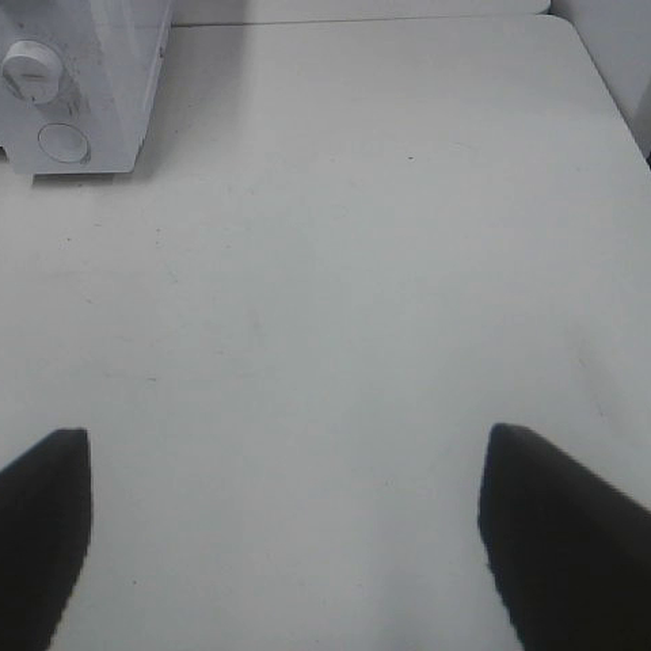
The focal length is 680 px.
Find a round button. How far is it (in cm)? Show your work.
Pixel: (64, 143)
Opposite edges: (40, 143), (88, 143)
Size in the image = 88 - 40 = 48 px
Physical size ≈ 3.6 cm
Distance = focal length × physical size / size in the image = 680 × 3.6 / 48 = 51.0 cm
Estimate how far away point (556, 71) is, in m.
0.62
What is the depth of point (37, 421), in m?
0.41
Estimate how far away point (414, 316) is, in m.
0.45
